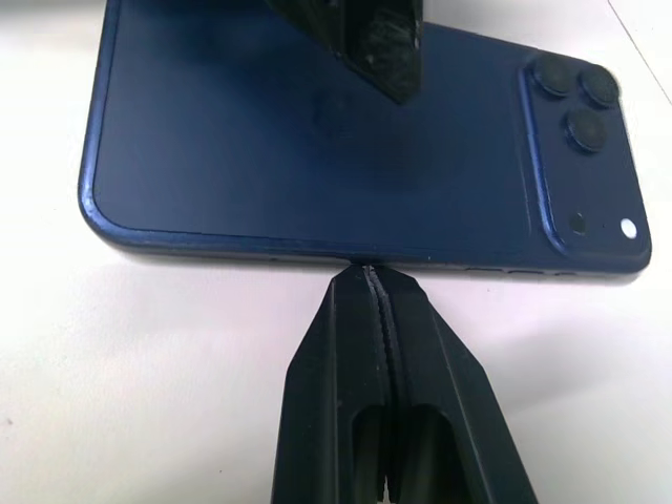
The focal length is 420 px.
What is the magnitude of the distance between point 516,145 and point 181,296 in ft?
0.32

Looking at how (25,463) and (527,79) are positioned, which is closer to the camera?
(25,463)

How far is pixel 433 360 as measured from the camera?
0.205ft

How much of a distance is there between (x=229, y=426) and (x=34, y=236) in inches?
2.41

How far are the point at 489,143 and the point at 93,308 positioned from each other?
0.351ft

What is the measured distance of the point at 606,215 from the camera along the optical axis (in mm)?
116

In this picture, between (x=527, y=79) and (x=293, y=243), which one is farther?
(x=527, y=79)

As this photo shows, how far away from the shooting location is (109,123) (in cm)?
8.7

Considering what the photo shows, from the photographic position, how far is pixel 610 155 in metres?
0.12

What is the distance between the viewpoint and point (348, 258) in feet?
0.30

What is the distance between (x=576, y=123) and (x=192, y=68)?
0.356ft

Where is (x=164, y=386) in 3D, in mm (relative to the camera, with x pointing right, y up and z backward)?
(-36, -30, -90)

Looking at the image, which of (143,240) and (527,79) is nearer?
(143,240)

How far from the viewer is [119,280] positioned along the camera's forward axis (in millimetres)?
94

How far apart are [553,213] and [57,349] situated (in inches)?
4.88

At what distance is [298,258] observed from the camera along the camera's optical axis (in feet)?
0.30

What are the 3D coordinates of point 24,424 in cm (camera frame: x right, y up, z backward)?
(-6.1, -3.5, -8.2)

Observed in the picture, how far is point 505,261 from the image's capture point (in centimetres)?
10.3

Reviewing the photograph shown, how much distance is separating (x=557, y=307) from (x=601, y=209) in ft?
0.10

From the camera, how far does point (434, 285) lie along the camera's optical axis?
0.11 meters

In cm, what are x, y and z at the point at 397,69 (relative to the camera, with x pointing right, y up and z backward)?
(1.3, 3.5, -7.9)
